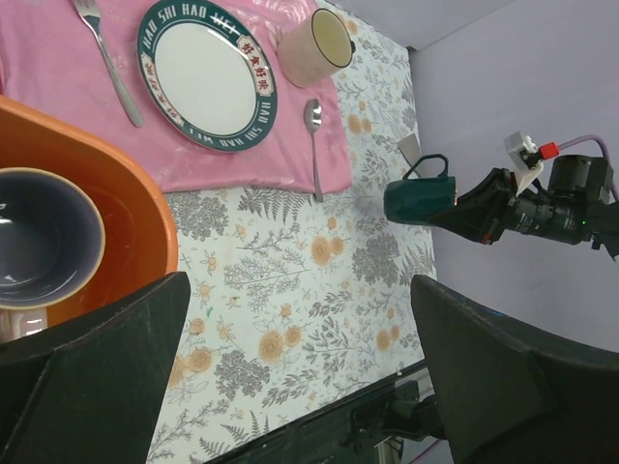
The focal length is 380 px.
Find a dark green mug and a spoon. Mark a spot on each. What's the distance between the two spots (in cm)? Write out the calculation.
Dark green mug: at (411, 200), depth ≈ 60.5 cm
Spoon: at (312, 115), depth ≈ 61.0 cm
Gap across the image ≈ 20.9 cm
Depth gap = 61.0 − 60.5 = 0.5 cm
Distance = √(gap across the image² + depth gap²) = √(20.9² + 0.5²) = 20.9 cm
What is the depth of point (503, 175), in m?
0.527
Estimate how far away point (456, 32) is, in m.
0.867
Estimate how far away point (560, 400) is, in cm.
6.3
